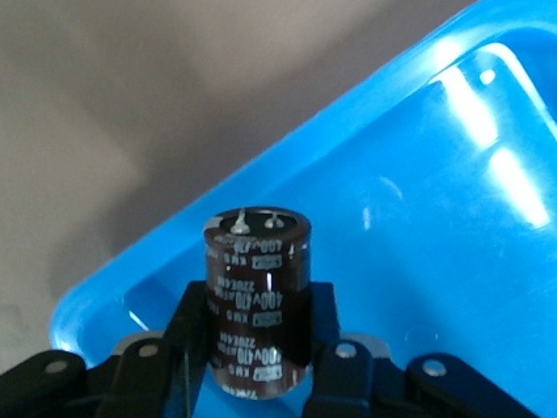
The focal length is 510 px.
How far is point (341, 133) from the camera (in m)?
0.182
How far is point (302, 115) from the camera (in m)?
0.218
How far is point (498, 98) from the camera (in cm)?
21.0
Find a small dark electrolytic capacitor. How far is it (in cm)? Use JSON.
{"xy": [256, 244], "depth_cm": 12.6}
